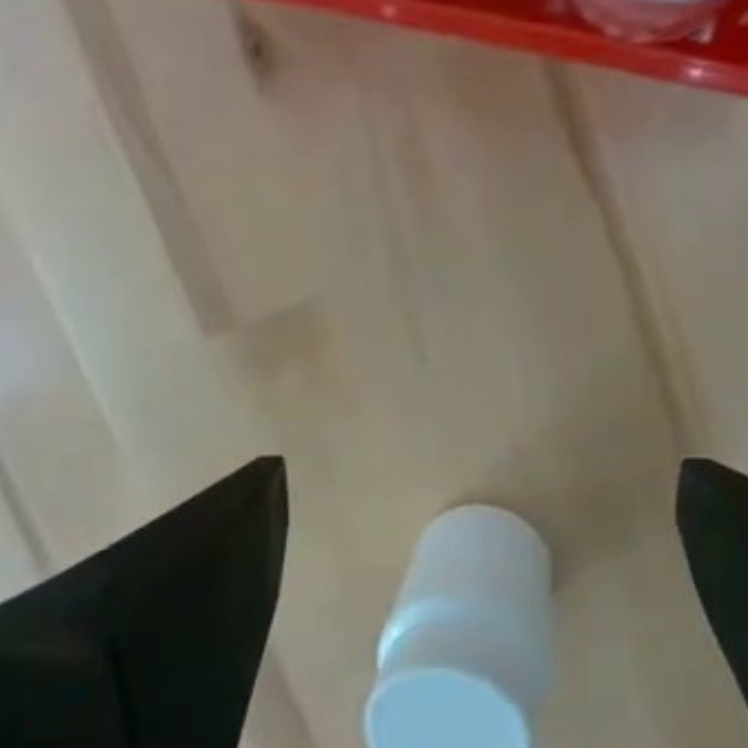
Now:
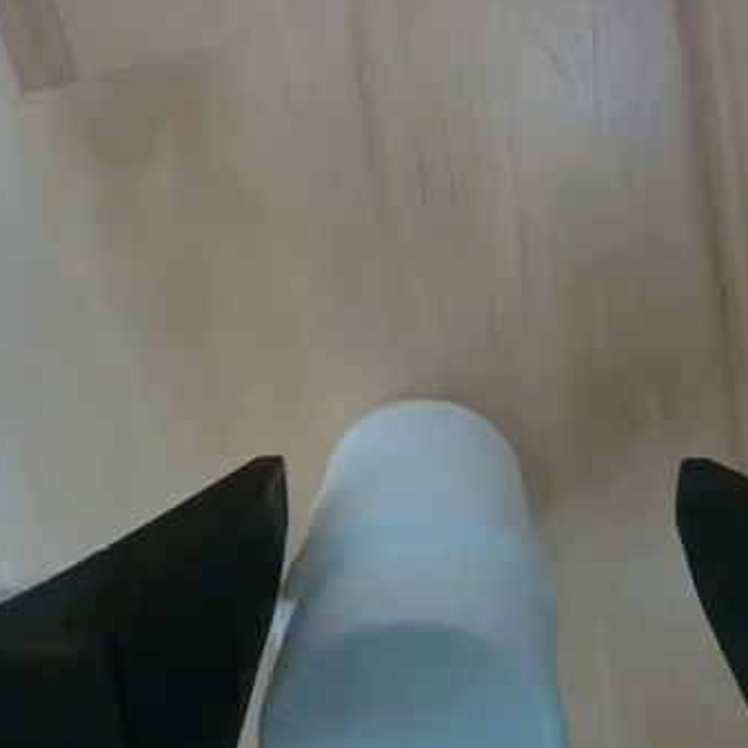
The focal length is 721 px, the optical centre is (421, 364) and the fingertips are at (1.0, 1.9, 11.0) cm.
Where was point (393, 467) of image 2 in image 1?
[448, 555]
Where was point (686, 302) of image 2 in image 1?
[648, 421]
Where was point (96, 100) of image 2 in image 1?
[251, 338]
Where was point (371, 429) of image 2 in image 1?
[435, 529]
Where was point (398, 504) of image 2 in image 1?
[449, 583]
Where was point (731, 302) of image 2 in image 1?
[678, 411]
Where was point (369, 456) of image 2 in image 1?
[432, 548]
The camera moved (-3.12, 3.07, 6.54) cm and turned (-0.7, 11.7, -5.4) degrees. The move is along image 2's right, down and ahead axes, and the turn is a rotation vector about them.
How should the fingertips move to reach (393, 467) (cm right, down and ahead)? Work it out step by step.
Match in image 1: (448, 555)
Lens distortion: small
With the camera's turn undone = (448, 555) rotated by (0.7, -11.7, 5.4) degrees = (282, 543)
Parallax in x = 282 − 393 = -111 px
Pixels from centre = 282 − 421 = -139 px
Depth = (focal length × move right − pixels from centre × move ahead) ÷ parallax = (721 × (-3.12) − (-139) × 6.54) ÷ (-111) = (-2249.52 − (-909.06)) ÷ (-111) = -1340.46 ÷ (-111) = 12.1 cm
Right of the camera = (x − centre x) × depth ÷ focal length = (393 − 421) × 12.1 ÷ 721 = -0.5 cm
Down from the camera = (y − centre y) × depth ÷ focal length = (467 − 364) × 12.1 ÷ 721 = 1.7 cm
From the fingertips = (right, down, depth) − fingertips = (-0.5, 1.7, 12.1) − (1.0, 1.9, 11.0) = (-1.5, -0.2, 1.1) cm
Between the fingers? maybe
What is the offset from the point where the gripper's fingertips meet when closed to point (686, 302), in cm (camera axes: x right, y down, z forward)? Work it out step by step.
Match in image 1: (648, 421)
Lens distortion: small
With the camera's turn undone = (648, 421) rotated by (0.7, -11.7, 5.4) degrees = (488, 423)
Parallax in x = 488 − 686 = -198 px
Pixels from centre = 488 − 421 = 67 px
Depth = (focal length × move right − pixels from centre × move ahead) ÷ parallax = (721 × (-3.12) − 67 × 6.54) ÷ (-198) = (-2249.52 − 438.18) ÷ (-198) = -2687.7 ÷ (-198) = 13.6 cm
Right of the camera = (x − centre x) × depth ÷ focal length = (686 − 421) × 13.6 ÷ 721 = 5.0 cm
Down from the camera = (y − centre y) × depth ÷ focal length = (302 − 364) × 13.6 ÷ 721 = -1.2 cm
From the fingertips = (right, down, depth) − fingertips = (5.0, -1.2, 13.6) − (1.0, 1.9, 11.0) = (4.0, -3.1, 2.6) cm
Between the fingers? no
